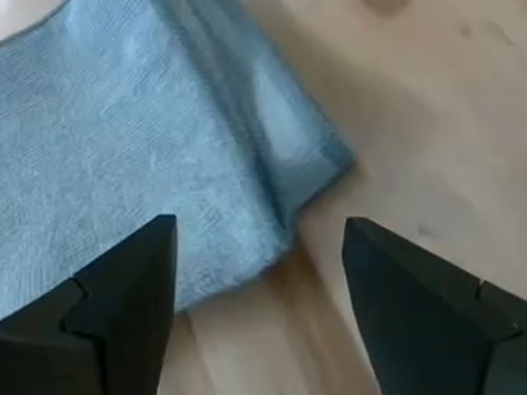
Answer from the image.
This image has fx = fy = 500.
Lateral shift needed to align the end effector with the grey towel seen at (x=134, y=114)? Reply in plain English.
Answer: I need to move sideways to line up with the grey towel seen at (x=134, y=114), and the move is 4.4 centimetres to the left.
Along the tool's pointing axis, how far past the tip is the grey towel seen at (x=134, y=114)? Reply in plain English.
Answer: The gripper's remaining advance to be level with the grey towel seen at (x=134, y=114) is 8.0 centimetres.
